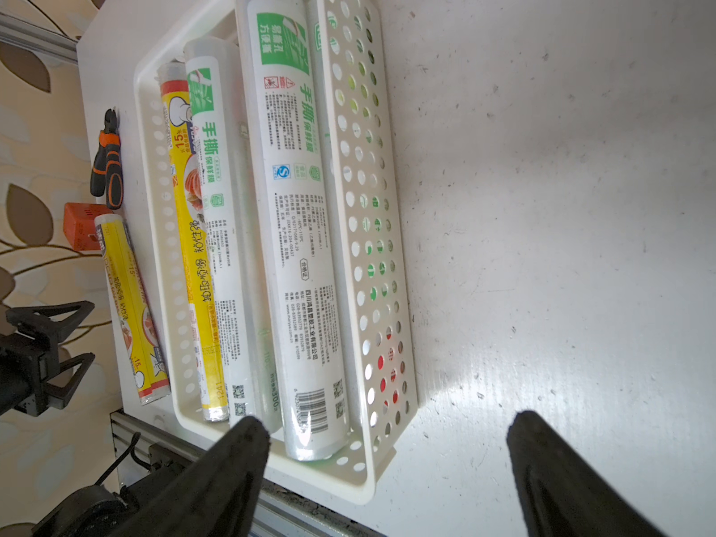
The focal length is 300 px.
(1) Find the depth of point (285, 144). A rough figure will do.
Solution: Approx. 192 millimetres.
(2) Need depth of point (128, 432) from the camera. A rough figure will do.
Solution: Approx. 659 millimetres.
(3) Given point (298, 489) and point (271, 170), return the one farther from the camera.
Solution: Point (298, 489).
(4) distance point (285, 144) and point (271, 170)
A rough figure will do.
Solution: Approx. 18 millimetres.
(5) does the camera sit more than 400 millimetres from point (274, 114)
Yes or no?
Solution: No.
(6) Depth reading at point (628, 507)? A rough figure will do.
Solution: Approx. 60 millimetres.
